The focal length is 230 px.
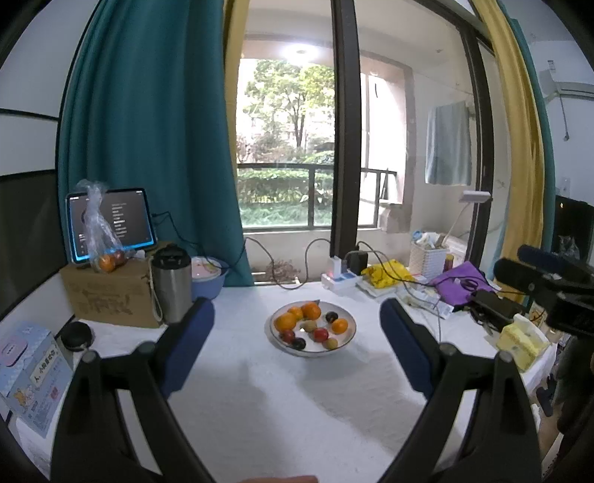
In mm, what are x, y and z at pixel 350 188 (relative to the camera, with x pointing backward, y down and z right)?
(-695, -167, 168)

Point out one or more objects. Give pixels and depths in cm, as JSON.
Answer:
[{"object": "steel tumbler", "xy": [171, 286], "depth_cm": 39.8}, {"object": "cardboard box", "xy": [109, 297], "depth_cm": 35.9}, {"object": "purple cloth", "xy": [461, 278], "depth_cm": 55.5}, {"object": "white table", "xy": [259, 402], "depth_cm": 28.3}, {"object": "tablet", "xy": [113, 222], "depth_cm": 43.0}, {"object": "white bowl", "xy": [313, 349], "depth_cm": 40.4}]

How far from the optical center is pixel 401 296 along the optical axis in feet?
1.921

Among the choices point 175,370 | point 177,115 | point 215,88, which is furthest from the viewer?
point 177,115

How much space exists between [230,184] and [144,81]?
0.403m

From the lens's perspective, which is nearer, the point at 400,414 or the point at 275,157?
the point at 400,414

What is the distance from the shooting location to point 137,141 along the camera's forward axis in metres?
0.460

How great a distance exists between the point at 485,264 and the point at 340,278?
1.121 meters

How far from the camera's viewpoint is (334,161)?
722mm

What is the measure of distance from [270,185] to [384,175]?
514mm

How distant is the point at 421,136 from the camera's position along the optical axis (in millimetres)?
870

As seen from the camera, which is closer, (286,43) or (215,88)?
(215,88)

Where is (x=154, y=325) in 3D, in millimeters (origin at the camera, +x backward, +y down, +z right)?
(-404, 183, -310)

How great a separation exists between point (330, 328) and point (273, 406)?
226 mm

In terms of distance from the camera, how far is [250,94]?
65.2cm

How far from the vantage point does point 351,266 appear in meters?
0.696

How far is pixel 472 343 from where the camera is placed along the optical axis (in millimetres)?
356

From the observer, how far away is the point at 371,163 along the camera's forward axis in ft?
2.950
